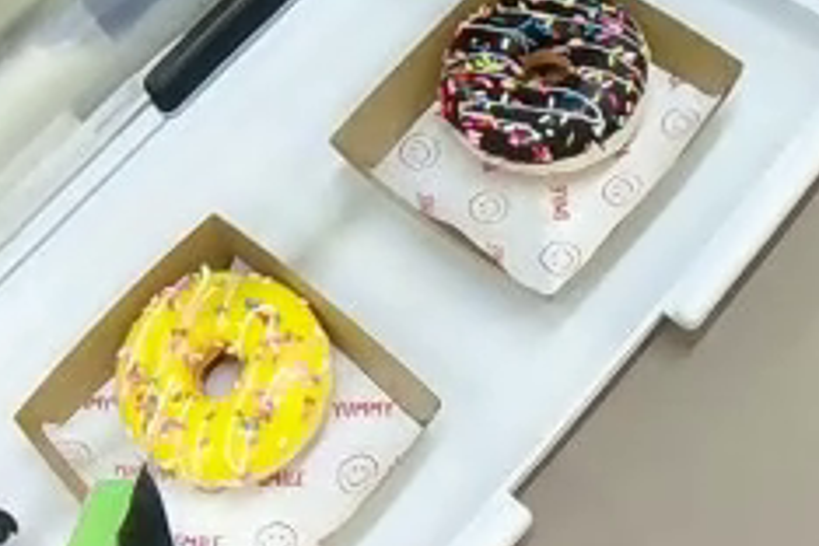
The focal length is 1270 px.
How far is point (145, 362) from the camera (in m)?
0.52
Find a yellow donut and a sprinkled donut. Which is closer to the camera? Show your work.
Yellow donut: pixel (232, 439), depth ≈ 49.6 cm
Sprinkled donut: pixel (544, 82), depth ≈ 55.8 cm
Compare the depths: 49.6 < 55.8
Closer to the camera: yellow donut
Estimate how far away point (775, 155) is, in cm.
55.7
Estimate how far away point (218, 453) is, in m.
0.49
